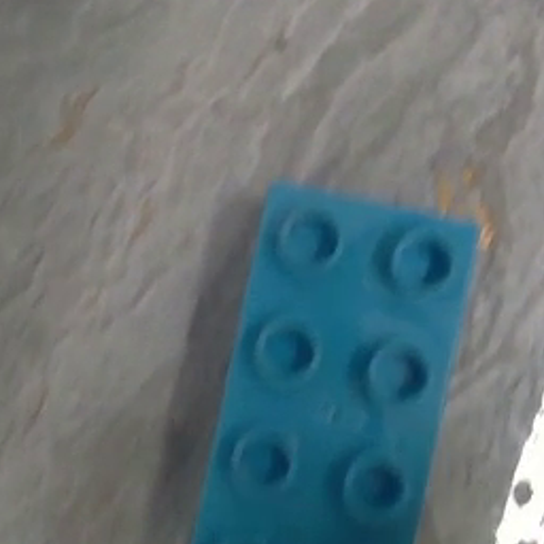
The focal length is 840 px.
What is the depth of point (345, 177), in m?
0.14
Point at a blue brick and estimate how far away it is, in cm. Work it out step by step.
Position in the image: (358, 283)
Opposite edges: (226, 390), (436, 435)
Apparent size = √((436 - 226)² + (435 - 390)²) = 215 px
Actual size ≈ 3.1 cm
Distance from the camera = focal length · actual size / apparent size = 840 · 3.1 / 215 = 12.1 cm
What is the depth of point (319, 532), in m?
0.12
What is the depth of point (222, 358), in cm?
14.1
